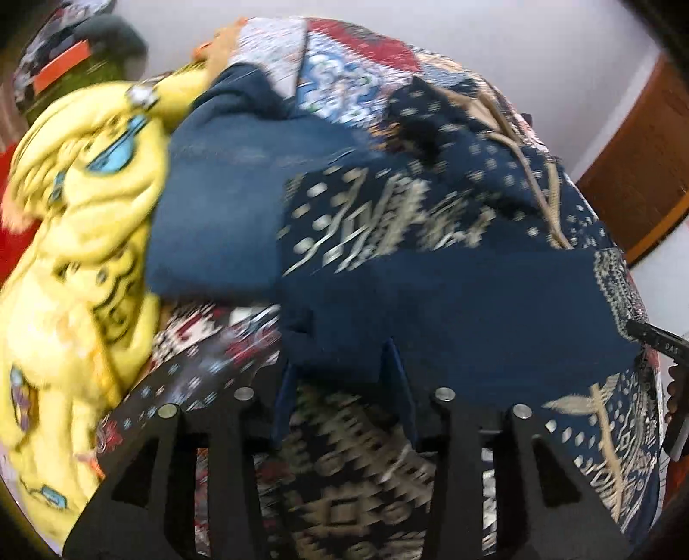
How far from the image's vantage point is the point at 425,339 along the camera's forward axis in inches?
5.29

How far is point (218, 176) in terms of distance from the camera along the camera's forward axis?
7.51 inches

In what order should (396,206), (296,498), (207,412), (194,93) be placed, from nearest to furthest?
(207,412)
(296,498)
(396,206)
(194,93)

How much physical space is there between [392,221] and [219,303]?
0.437ft

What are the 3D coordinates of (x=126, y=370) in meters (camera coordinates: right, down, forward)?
(-0.156, 0.066, 0.131)

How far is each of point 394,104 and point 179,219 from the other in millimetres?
234

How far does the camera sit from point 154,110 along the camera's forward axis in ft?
0.554

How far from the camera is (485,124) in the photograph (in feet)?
0.651

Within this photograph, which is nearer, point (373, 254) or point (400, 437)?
point (400, 437)

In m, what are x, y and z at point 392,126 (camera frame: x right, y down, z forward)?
(0.063, -0.199, 0.301)

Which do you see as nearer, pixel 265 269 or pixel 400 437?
pixel 400 437

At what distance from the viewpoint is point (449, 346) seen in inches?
5.29

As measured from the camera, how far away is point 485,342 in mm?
137

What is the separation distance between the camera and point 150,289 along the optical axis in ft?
0.515

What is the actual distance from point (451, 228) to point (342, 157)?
0.499 ft

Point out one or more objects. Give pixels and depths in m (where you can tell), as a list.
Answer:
- yellow printed blanket (78, 224)
- plain blue garment (224, 194): 0.185 m

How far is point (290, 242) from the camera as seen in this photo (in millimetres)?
168

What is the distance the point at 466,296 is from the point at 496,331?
0.030m
